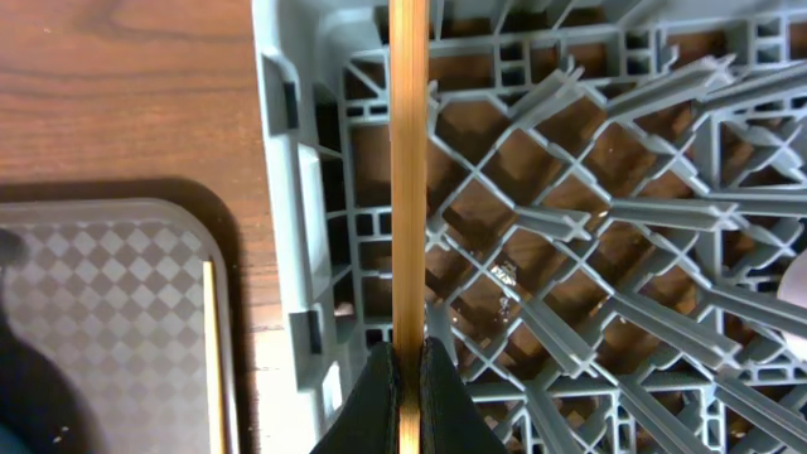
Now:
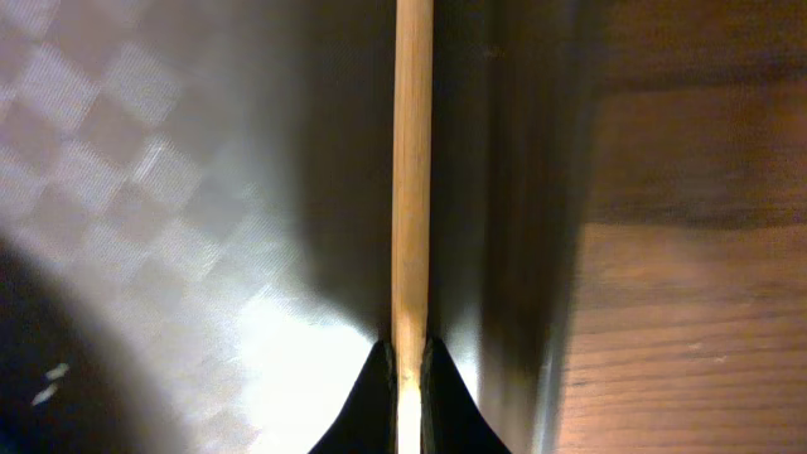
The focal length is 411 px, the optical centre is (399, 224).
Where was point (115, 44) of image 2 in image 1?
[112, 314]
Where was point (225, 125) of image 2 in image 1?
[142, 338]
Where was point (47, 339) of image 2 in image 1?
[65, 414]
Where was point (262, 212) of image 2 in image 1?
[152, 366]
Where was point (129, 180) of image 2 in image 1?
[109, 354]
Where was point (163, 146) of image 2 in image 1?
[122, 343]
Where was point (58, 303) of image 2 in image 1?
[74, 398]
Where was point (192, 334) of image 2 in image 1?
[121, 412]
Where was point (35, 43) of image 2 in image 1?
[89, 313]
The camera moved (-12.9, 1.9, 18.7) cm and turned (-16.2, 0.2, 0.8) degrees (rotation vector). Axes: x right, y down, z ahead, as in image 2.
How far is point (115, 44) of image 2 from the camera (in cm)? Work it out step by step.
Same point in image 1: (112, 314)
Lens distortion: small
Without the rotation = (112, 314) rotated by (16.2, -0.2, -0.8) degrees = (117, 200)
Disparity in y = 200 − 44 = 156 px
Pixels from centre = 200 − 224 = -24 px
Depth = (focal length × move down − pixels from centre × move ahead) / disparity = (411 × 1.9 − (-24) × 18.7) / 156 = (780.9 − (-448.8)) / 156 = 1229.7 / 156 = 7.9 cm
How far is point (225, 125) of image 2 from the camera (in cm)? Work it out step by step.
Same point in image 1: (142, 338)
Lens distortion: small
Without the rotation = (142, 338) rotated by (16.2, -0.2, -0.8) degrees = (150, 223)
Disparity in y = 223 − 125 = 98 px
Pixels from centre = 223 − 224 = -1 px
Depth = (focal length × move down − pixels from centre × move ahead) / disparity = (411 × 1.9 − (-1) × 18.7) / 98 = (780.9 − (-18.7)) / 98 = 799.6 / 98 = 8.2 cm
